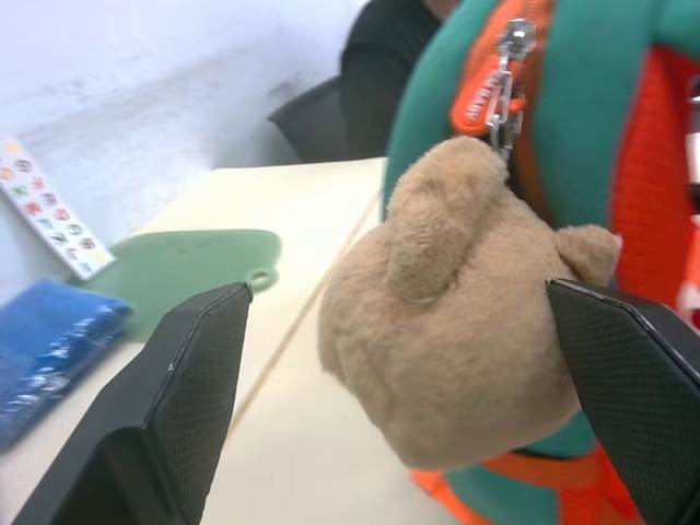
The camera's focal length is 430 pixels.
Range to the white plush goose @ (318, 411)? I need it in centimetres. white plush goose not visible
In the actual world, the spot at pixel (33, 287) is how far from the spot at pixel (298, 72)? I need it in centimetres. 65.3
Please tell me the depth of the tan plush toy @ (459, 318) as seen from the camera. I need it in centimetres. 9.2
